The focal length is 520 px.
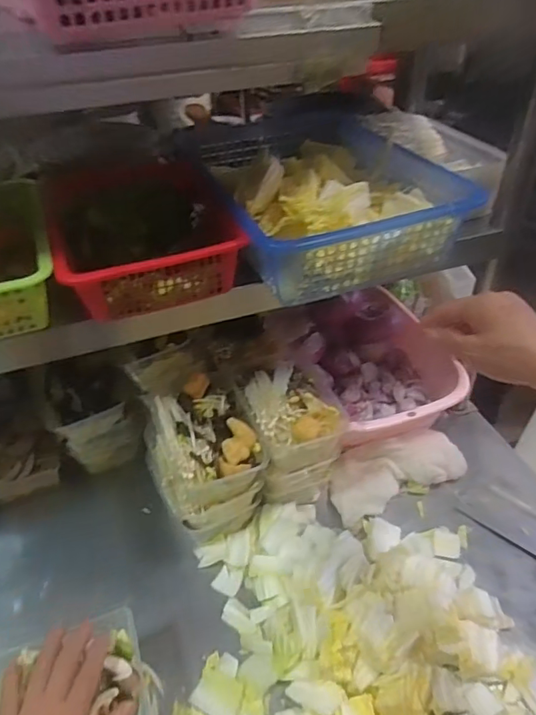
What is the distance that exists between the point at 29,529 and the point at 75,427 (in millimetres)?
176

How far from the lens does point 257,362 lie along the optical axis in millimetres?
773

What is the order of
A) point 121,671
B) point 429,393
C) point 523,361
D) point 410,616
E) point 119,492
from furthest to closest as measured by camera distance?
point 429,393 → point 119,492 → point 410,616 → point 121,671 → point 523,361

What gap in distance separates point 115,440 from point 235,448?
24.7cm

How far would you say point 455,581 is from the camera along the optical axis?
66.7 cm

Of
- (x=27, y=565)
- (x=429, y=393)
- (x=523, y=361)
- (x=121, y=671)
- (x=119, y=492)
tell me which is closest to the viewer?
(x=523, y=361)

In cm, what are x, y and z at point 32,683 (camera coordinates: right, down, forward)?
(-21.1, 29.1, 46.5)

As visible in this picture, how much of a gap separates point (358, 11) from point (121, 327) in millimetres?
668

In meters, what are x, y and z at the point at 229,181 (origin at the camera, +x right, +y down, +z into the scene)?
(-0.044, -0.199, 0.588)

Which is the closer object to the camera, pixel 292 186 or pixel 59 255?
pixel 59 255

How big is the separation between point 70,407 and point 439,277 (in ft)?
2.26

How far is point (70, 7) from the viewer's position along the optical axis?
0.33 m

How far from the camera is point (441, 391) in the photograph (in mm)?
893

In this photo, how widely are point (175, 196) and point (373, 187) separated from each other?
264mm

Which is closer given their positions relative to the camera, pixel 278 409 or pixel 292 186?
pixel 292 186

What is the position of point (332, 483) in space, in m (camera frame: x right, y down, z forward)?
(0.096, 0.187, 0.774)

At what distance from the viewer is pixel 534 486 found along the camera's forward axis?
2.557ft

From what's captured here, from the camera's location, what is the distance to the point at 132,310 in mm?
533

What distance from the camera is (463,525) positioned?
72.8cm

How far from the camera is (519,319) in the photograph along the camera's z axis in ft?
1.39

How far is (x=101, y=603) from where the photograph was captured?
648 millimetres

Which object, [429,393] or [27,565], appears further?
[429,393]

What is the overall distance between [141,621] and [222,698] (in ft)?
0.46
